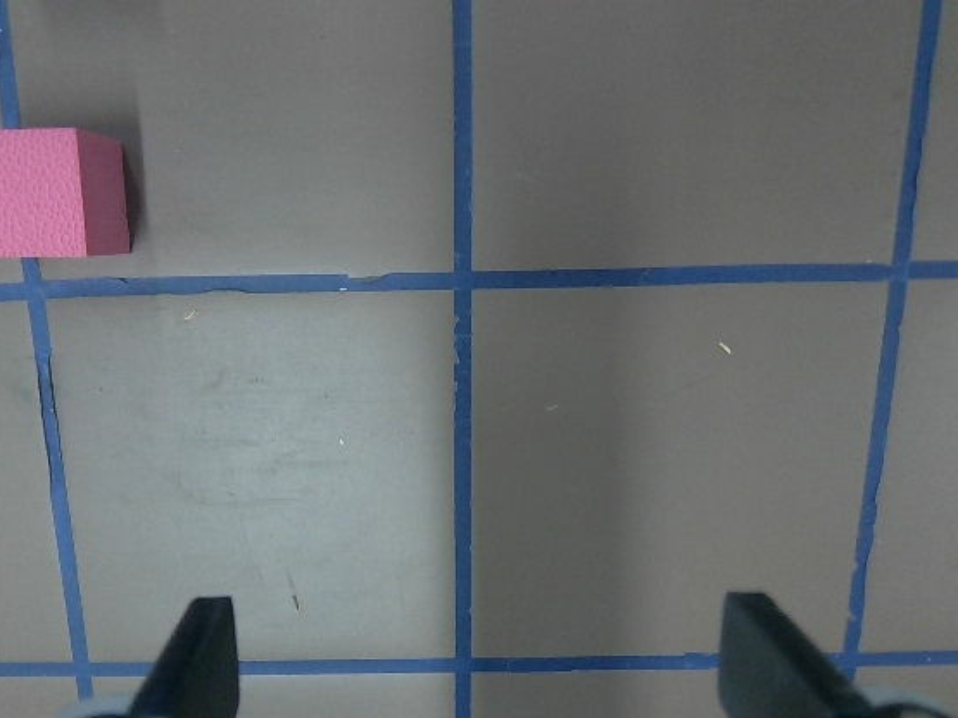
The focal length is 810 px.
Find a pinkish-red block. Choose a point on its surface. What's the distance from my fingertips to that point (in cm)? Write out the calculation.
Where the fingertips would meet: pixel (477, 607), depth ≈ 15.9 cm
Pinkish-red block: pixel (38, 190), depth ≈ 38.0 cm
Ahead = object depth - fingertip depth = 38.0 - 15.9 = 22.1 cm
Right of the fingertips ≈ -19.1 cm
Down from the fingertips ≈ -14.3 cm
Distance = sqrt(ahead^2 + right^2 + down^2) = sqrt(22.1^2 + (-19.1)^2 + (-14.3)^2) = 32.5 cm
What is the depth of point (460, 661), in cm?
50.4
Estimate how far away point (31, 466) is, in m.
0.48
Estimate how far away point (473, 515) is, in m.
0.48
